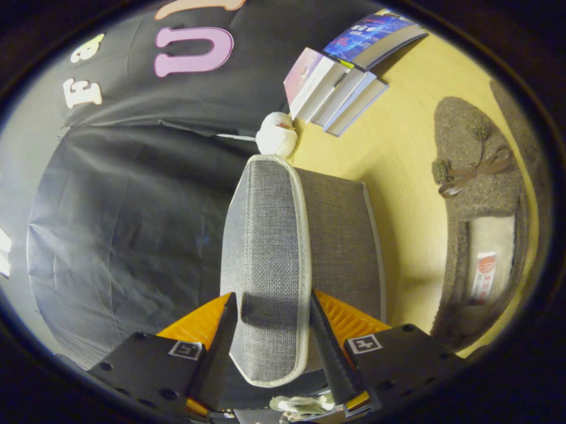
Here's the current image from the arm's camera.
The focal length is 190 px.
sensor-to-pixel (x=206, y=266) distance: 25.4 inches
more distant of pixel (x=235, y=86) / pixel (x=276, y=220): pixel (x=235, y=86)
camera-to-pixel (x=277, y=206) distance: 6.0 inches
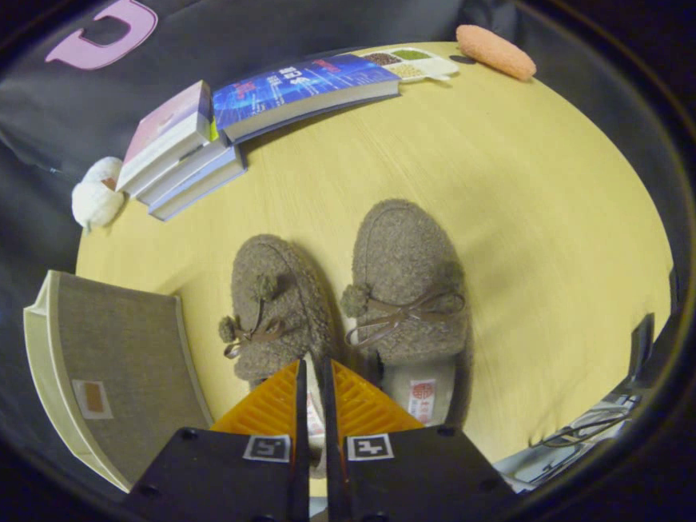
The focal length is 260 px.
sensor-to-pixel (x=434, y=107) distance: 11.7 inches
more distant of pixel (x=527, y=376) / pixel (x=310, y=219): pixel (x=310, y=219)
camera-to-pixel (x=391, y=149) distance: 11.2 inches
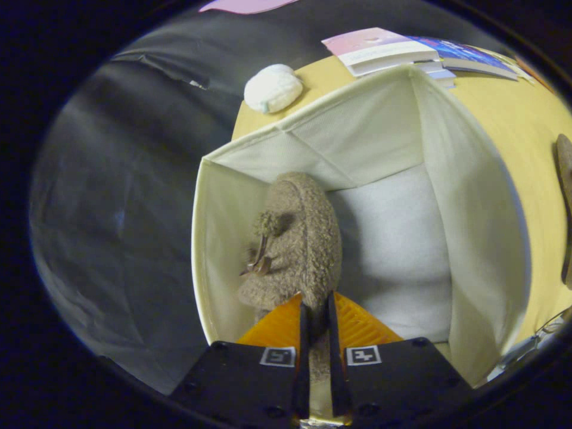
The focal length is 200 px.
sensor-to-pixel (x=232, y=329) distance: 5.8 inches
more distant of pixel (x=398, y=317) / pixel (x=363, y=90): pixel (x=398, y=317)
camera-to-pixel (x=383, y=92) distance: 3.5 inches
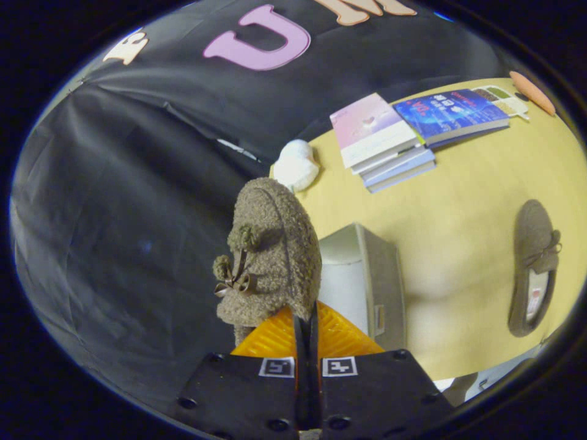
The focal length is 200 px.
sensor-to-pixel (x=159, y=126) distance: 21.8 inches
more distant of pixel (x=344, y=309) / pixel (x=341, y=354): pixel (x=344, y=309)
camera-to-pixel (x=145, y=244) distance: 19.0 inches
